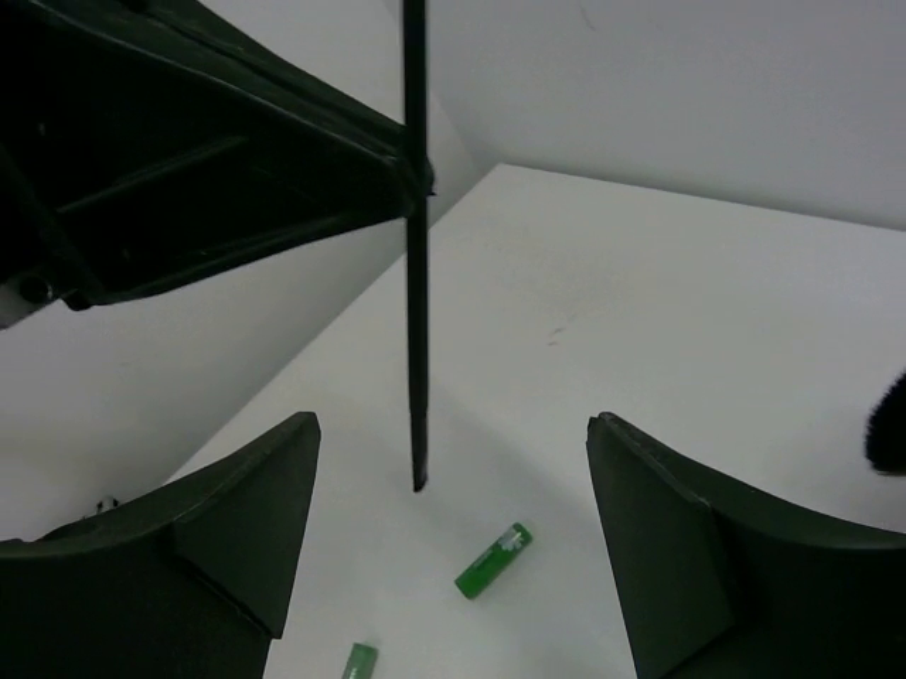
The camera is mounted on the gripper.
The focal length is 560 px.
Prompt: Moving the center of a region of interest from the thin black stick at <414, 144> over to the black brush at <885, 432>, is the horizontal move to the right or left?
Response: Right

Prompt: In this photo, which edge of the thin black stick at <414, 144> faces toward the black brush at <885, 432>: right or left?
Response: Right

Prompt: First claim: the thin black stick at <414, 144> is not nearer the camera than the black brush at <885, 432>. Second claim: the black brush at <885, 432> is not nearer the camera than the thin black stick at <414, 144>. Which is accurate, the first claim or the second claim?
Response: The second claim

